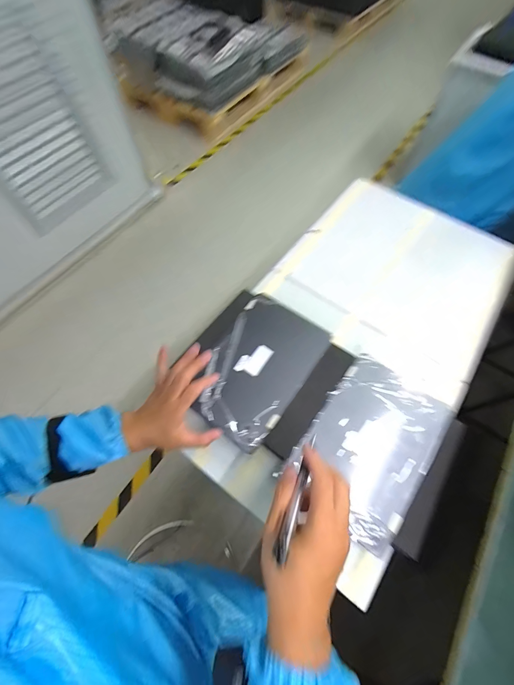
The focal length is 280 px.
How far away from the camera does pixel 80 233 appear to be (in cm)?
131.2

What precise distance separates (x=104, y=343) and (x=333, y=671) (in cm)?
162.2

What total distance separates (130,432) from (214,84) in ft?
5.95

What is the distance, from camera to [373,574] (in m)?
0.40

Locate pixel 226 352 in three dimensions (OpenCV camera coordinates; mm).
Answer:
(-53, 18, 497)

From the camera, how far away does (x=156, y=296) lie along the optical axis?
5.329ft

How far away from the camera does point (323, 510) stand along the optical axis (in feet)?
0.88

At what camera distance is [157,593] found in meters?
0.37

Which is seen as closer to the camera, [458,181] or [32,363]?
[458,181]

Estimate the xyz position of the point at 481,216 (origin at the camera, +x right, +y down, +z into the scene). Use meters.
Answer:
(0.650, -0.366, 0.826)

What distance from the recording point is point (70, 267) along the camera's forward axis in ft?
4.39

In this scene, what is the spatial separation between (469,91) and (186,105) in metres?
1.31

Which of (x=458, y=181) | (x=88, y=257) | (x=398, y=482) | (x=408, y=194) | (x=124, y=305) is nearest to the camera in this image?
(x=398, y=482)

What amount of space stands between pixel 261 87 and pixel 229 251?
100.8 centimetres

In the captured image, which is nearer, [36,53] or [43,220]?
[36,53]

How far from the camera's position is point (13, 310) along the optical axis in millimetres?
1305

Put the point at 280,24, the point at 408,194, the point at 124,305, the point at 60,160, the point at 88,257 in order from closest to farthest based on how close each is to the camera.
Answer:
the point at 408,194 → the point at 60,160 → the point at 88,257 → the point at 124,305 → the point at 280,24

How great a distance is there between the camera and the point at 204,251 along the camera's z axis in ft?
5.21

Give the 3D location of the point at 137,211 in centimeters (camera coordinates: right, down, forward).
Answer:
(-59.6, -65.4, 142.4)

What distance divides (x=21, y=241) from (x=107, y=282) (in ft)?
1.37

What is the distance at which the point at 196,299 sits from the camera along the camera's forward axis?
1.71 meters

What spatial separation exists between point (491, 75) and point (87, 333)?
2107mm

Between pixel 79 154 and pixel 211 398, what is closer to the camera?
pixel 211 398
